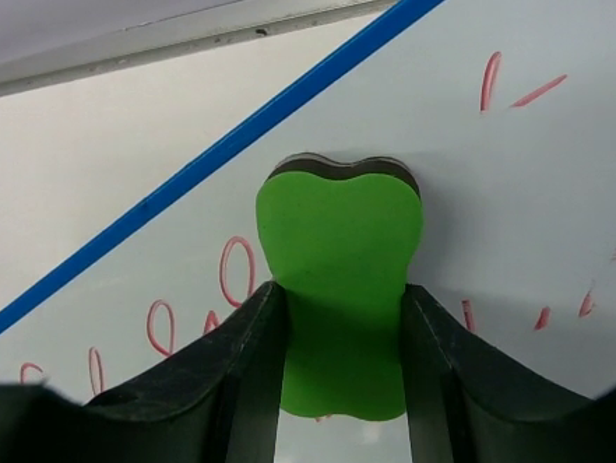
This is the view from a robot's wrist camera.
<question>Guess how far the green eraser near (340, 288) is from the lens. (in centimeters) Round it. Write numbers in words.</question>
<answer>fourteen centimetres</answer>
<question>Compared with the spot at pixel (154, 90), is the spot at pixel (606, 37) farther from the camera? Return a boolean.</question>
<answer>false</answer>
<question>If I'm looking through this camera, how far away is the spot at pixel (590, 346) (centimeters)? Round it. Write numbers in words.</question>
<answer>fifteen centimetres</answer>
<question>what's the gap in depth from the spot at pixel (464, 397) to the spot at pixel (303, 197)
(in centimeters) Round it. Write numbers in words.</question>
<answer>six centimetres</answer>
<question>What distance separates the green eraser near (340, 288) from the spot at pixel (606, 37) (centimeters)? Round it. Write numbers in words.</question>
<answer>eight centimetres</answer>
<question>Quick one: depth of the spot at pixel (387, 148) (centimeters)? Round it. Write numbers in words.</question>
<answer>fourteen centimetres</answer>
